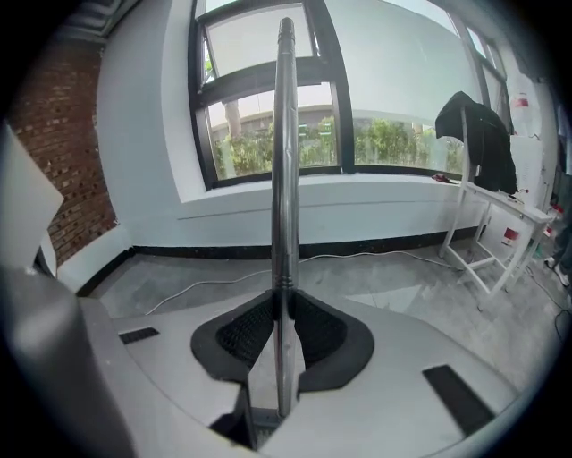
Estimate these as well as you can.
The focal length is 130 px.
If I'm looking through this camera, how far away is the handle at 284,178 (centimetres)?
9.9 centimetres.

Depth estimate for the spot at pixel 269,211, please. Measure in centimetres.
59.8 centimetres.

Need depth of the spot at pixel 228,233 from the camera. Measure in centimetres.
67.5 centimetres.

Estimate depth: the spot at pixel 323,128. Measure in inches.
27.7 inches.

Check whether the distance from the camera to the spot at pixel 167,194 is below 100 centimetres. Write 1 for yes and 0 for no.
1

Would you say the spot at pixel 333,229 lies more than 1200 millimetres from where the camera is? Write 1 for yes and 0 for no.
0

